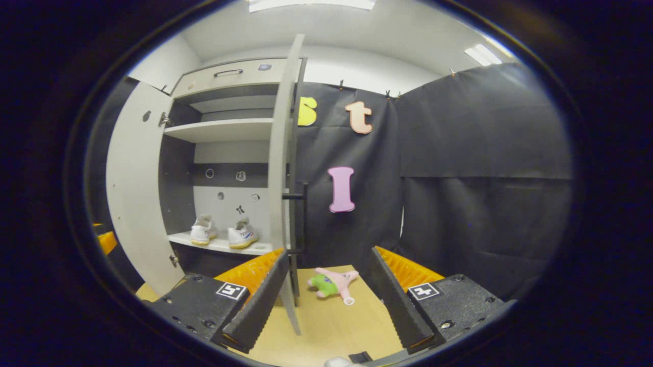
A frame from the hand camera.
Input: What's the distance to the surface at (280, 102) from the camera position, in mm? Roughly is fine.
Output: 350 millimeters
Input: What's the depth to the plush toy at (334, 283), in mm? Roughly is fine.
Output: 626 millimeters
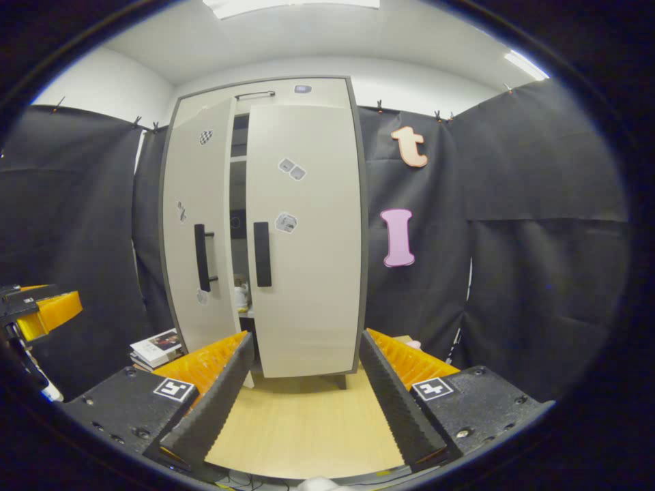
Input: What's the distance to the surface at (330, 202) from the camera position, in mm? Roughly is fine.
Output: 450 millimeters
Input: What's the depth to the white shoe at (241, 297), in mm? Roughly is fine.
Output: 505 millimeters
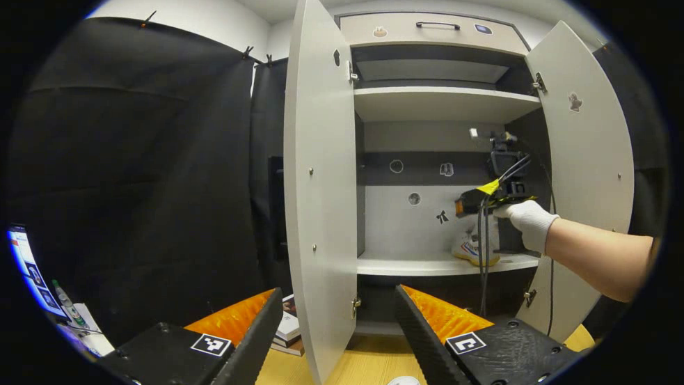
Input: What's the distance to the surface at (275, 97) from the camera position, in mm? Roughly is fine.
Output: 991 millimeters
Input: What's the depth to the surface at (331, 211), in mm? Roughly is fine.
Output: 311 millimeters
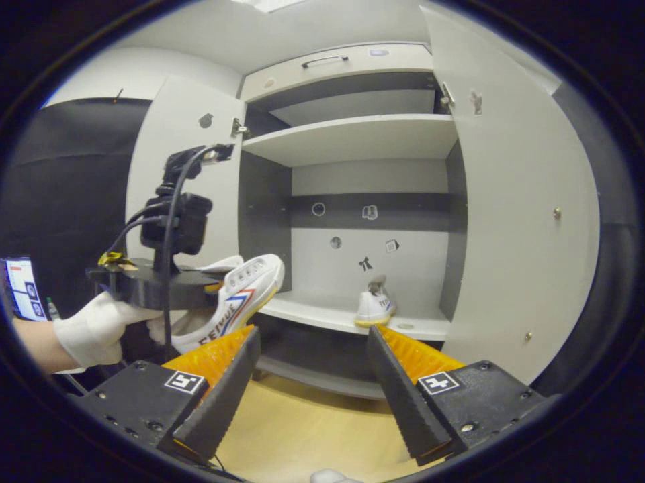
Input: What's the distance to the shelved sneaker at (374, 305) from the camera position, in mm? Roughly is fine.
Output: 366 millimeters
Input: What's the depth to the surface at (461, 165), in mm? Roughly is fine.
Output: 363 millimeters
